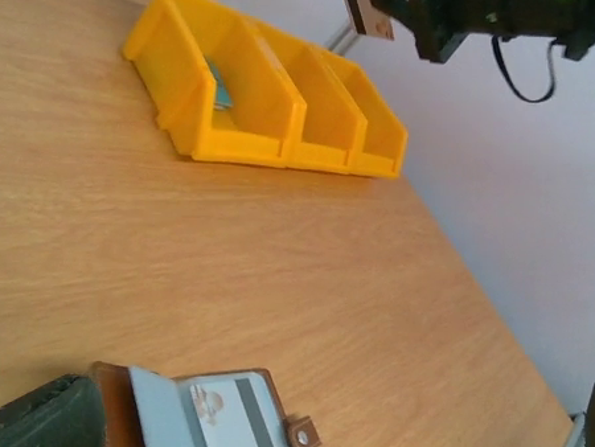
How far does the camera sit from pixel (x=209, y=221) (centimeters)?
45.0 centimeters
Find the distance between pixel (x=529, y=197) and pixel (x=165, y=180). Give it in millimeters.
543 millimeters
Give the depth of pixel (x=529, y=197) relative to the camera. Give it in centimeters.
74.3 centimeters
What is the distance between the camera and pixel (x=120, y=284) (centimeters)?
35.2 centimeters
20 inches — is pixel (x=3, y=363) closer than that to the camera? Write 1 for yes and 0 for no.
1
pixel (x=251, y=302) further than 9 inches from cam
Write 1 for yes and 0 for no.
1
